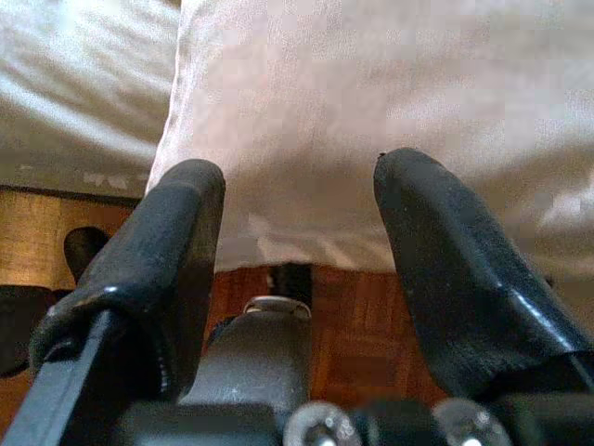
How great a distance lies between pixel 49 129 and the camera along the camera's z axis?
0.267 metres

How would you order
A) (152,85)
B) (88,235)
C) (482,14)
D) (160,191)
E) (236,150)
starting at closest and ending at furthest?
1. (160,191)
2. (482,14)
3. (236,150)
4. (152,85)
5. (88,235)

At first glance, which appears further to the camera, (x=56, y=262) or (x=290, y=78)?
(x=56, y=262)

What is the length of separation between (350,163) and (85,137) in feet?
0.702

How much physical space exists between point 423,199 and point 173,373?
0.183 ft

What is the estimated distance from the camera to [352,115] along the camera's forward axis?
141 mm

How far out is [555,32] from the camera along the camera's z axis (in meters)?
0.127

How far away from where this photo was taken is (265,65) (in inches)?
5.56

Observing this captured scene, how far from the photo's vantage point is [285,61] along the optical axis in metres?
0.138

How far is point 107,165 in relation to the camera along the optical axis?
1.002 feet

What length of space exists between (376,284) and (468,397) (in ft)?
2.168

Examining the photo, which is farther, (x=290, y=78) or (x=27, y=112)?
(x=27, y=112)

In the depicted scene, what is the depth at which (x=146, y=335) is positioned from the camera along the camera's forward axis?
0.194 feet

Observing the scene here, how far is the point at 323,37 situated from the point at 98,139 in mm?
205

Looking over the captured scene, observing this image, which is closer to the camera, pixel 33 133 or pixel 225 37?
pixel 225 37

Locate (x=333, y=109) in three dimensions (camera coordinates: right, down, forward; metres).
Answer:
(0.015, -0.041, 0.141)

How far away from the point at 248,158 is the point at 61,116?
0.597 ft

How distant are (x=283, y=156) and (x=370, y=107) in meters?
0.038

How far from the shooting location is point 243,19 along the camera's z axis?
0.136 metres

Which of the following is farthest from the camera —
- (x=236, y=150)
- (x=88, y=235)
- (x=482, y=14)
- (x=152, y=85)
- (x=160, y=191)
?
(x=88, y=235)

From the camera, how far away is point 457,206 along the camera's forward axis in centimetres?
6.7

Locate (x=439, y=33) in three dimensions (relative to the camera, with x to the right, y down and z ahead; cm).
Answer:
(4.9, -6.2, 12.5)

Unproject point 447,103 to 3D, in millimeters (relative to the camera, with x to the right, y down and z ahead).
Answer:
(56, -41, 134)
